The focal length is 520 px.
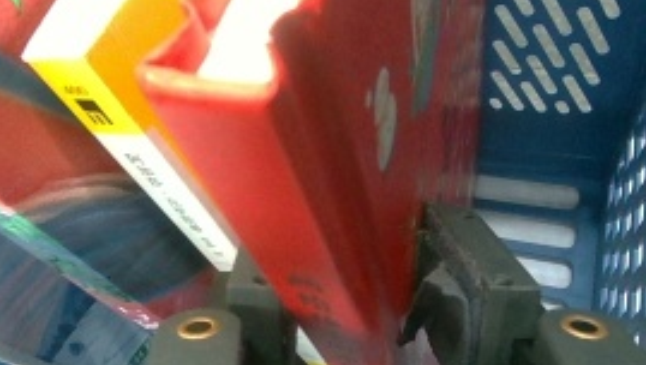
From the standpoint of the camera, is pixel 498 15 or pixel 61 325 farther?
pixel 498 15

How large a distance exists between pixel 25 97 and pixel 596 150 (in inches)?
10.70

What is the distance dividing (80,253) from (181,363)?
0.065 meters

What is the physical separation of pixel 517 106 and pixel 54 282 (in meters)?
0.229

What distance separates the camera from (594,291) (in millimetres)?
261

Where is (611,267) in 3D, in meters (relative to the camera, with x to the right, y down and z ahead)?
(0.129, 0.038, 0.234)

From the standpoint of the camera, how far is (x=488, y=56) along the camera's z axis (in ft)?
0.824

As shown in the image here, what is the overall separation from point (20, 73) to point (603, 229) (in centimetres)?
26.7

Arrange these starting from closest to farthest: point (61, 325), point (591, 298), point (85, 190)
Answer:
1. point (85, 190)
2. point (61, 325)
3. point (591, 298)

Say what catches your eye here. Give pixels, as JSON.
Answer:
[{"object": "thin red hardcover book", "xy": [332, 159]}]

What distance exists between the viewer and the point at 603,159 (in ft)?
0.929

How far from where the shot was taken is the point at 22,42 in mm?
94

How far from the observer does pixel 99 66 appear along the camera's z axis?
8.8 centimetres

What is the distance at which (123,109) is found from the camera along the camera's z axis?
95 mm

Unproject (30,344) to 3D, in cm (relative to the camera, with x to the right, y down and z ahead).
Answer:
(-10.9, 6.0, 18.8)

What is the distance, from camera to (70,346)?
211 mm

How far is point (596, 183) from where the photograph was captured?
0.954ft

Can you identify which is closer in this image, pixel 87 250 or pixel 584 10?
pixel 87 250
